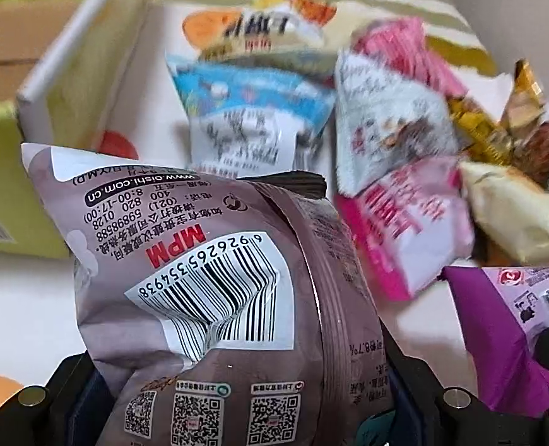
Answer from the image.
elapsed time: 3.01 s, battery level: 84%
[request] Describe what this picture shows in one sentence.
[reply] A close-up view shows a packaged item in front of the camera, with many colorful snack packets spread over a light patterned surface and part of a box at the left.
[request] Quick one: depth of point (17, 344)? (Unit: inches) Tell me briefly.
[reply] Depth: 6.8 inches.
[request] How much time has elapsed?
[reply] The elapsed time is 3.01 s.
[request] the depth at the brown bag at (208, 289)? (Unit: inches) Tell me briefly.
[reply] Estimated at 3.0 inches.
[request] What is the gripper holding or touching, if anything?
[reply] It appears to be holding a brownish-purple snack bag with a barcode on it.
